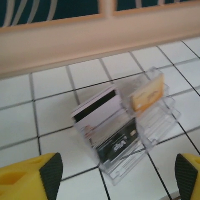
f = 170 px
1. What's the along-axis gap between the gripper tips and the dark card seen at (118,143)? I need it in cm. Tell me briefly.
15.2 cm from the fingertips.
